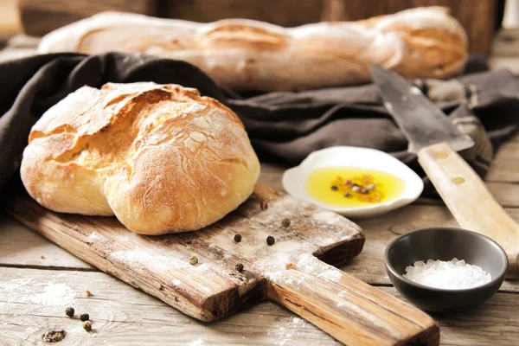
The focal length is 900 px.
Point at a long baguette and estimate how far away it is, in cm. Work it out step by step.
Position in the image: (281, 45)
Edge pixels: (42, 41), (464, 52)
Size in pixels = √((464 − 42)² + (52 − 41)²) = 422 px
True size ≈ 43.5 cm
Distance = focal length × true size ÷ size in pixels = 900 × 43.5 ÷ 422 = 92.8 cm
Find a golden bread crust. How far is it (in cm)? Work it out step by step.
Position in the image: (140, 156)
Edge pixels: (24, 151), (258, 165)
Size in pixels = √((258 − 24)² + (165 − 151)²) = 234 px
True size ≈ 17.3 cm
Distance = focal length × true size ÷ size in pixels = 900 × 17.3 ÷ 234 = 66.5 cm
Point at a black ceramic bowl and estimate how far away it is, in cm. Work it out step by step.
Position in the image: (445, 253)
Edge pixels: (385, 263), (507, 269)
Size in pixels = √((507 − 385)² + (269 − 263)²) = 122 px
True size ≈ 8.2 cm
Distance = focal length × true size ÷ size in pixels = 900 × 8.2 ÷ 122 = 60.5 cm
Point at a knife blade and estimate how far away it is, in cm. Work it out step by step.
Position in the image: (417, 113)
Edge pixels: (371, 71), (458, 150)
Size in pixels = √((458 − 371)² + (150 − 71)²) = 118 px
True size ≈ 10.4 cm
Distance = focal length × true size ÷ size in pixels = 900 × 10.4 ÷ 118 = 79.3 cm
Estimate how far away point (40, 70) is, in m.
0.78
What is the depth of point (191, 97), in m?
0.70
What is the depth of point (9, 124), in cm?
72.3
